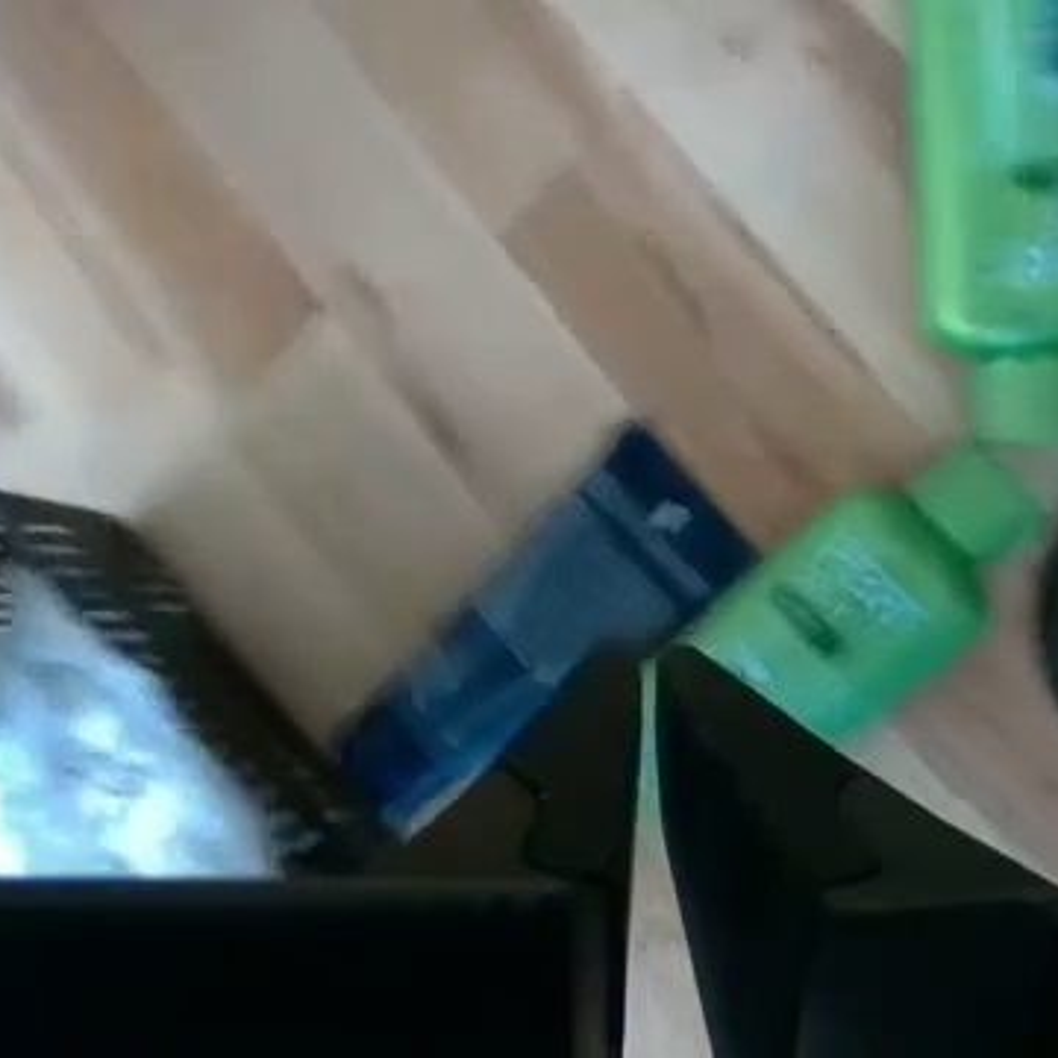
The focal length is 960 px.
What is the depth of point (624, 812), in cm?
6.7
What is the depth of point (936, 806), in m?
0.21
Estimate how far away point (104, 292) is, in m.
0.26
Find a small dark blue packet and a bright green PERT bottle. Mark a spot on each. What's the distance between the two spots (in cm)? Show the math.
Small dark blue packet: at (633, 553), depth ≈ 21.6 cm
Bright green PERT bottle: at (850, 618), depth ≈ 18.6 cm
Offset across the image ≈ 4.2 cm
Depth offset = 21.6 - 18.6 = 3.0 cm
Total distance = √(offset across the image² + depth offset²) = √(4.2² + 3.0²) = 5.2 cm
